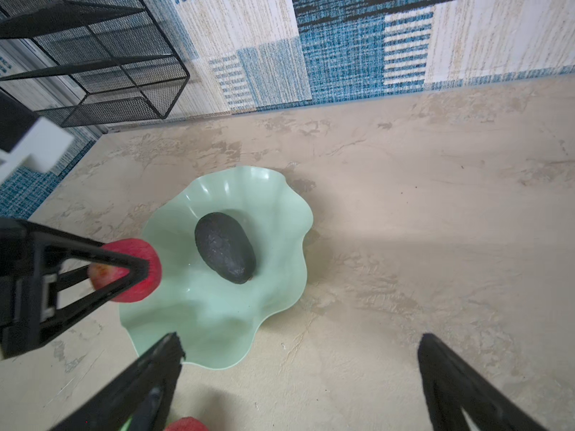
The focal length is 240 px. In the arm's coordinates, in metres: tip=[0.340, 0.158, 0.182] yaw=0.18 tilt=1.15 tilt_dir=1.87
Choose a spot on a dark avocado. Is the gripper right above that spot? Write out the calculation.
Dark avocado: at (225, 250)
Where the gripper would land: (346, 389)
Gap right in the image ≈ -0.115 m
Gap up in the image ≈ 0.122 m
Image right, in the arm's axes = (cos(yaw), sin(yaw)) = (cos(0.18), sin(0.18)) = (0.984, 0.179)
Image up, in the arm's axes = (-sin(yaw), cos(yaw)) = (-0.179, 0.984)
Move = gap right × image right + gap up × image up = -0.115 × (0.984, 0.179) + 0.122 × (-0.179, 0.984) = (-0.135, 0.099) m
Target = tip + move = (0.340, 0.158) + (-0.135, 0.099) = (0.205, 0.257) m
Length of the move = √((-0.135)² + 0.099²) = 0.167 m
Lined up (within 0.02 m)? 0.167 ≥ 0.02, so no
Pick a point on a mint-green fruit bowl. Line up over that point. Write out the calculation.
Mint-green fruit bowl: at (216, 311)
Where the gripper would land: (346, 389)
Gap right in the image ≈ -0.144 m
Gap up in the image ≈ 0.075 m
Image right, in the arm's axes = (cos(yaw), sin(yaw)) = (cos(0.18), sin(0.18)) = (0.984, 0.179)
Image up, in the arm's axes = (-sin(yaw), cos(yaw)) = (-0.179, 0.984)
Move = gap right × image right + gap up × image up = -0.144 × (0.984, 0.179) + 0.075 × (-0.179, 0.984) = (-0.155, 0.048) m
Target = tip + move = (0.340, 0.158) + (-0.155, 0.048) = (0.185, 0.206) m
Length of the move = √((-0.155)² + 0.048²) = 0.162 m
Lined up before the move (within 0.02 m)? 0.162 ≥ 0.02, so no
